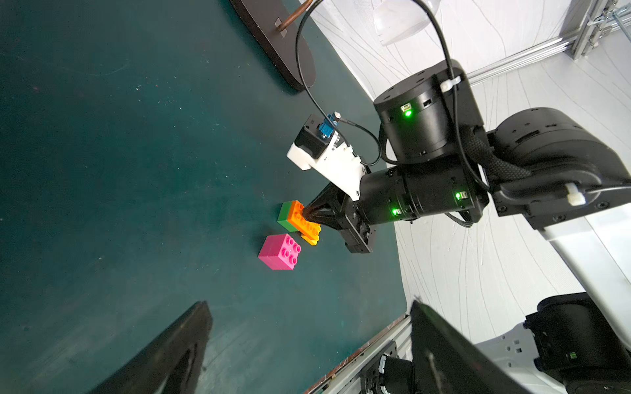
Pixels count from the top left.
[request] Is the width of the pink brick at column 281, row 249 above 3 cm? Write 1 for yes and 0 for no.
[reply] 1
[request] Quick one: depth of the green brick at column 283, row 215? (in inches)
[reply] 12 in
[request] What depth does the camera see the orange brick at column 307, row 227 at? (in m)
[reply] 0.31 m
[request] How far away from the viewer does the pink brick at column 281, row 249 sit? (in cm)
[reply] 26 cm
